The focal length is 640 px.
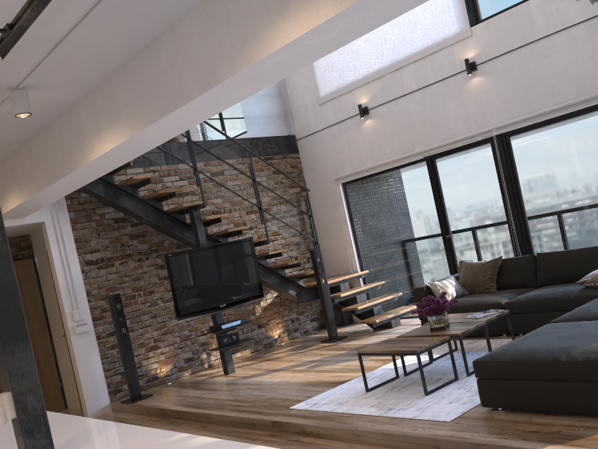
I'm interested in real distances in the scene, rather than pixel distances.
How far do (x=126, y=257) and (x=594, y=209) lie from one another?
5.30 m

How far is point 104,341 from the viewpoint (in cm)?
735

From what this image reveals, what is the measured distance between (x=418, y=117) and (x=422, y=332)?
349 cm

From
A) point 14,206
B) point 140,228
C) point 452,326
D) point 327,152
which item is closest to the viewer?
point 452,326

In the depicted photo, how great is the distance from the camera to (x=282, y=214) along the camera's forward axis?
26.5 feet

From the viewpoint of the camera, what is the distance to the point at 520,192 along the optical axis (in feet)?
23.6

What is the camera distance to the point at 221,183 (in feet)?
24.9

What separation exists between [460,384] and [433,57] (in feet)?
14.4

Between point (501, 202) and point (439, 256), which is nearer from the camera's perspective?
point (501, 202)

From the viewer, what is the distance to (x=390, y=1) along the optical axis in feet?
8.86

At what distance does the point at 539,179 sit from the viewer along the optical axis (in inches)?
276

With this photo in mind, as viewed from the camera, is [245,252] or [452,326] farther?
[245,252]

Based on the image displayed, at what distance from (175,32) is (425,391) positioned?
3005 mm

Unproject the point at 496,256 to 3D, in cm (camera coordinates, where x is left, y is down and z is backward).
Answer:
(-236, 38, -754)

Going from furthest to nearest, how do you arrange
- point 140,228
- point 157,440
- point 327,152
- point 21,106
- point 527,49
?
1. point 327,152
2. point 140,228
3. point 527,49
4. point 21,106
5. point 157,440

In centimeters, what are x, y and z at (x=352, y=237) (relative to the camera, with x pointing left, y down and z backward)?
(-78, 19, -921)

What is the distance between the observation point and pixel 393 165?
331 inches

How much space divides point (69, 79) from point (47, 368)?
5.55m

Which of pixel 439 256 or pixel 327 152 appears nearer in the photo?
pixel 439 256

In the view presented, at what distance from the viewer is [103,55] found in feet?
12.8

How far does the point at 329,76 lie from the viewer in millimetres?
9036

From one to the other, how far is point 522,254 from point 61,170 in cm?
497

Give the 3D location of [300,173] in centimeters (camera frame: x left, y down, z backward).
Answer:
(-2, -78, -970)
